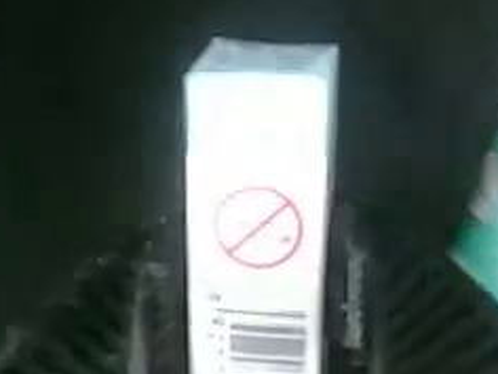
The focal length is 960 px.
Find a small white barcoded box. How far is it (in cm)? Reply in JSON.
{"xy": [256, 100], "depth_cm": 10.7}
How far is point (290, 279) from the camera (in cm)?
11.7
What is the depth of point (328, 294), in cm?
12.7
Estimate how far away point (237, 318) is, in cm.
11.9
